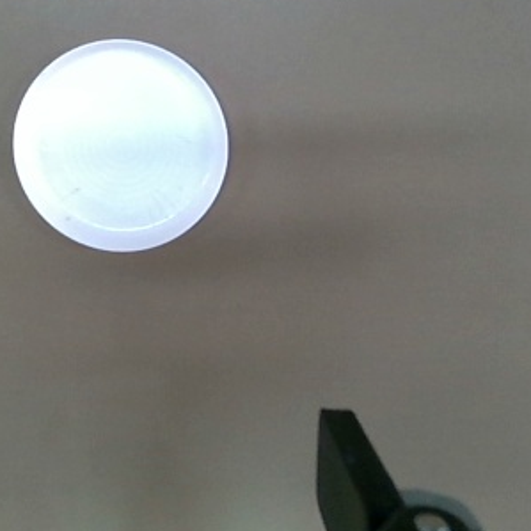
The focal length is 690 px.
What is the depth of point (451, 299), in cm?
62.5
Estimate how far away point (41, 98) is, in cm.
59.2
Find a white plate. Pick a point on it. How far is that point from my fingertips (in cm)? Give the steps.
Where the fingertips would meet: pixel (122, 425), depth ≈ 16.4 cm
White plate: pixel (121, 126), depth ≈ 59.9 cm
Ahead = object depth - fingertip depth = 59.9 - 16.4 = 43.5 cm
Right of the fingertips ≈ -2.9 cm
Down from the fingertips ≈ -10.2 cm
Distance = √(ahead² + right² + down²) = √(43.5² + (-2.9)² + (-10.2)²) = 44.8 cm
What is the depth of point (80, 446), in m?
0.674
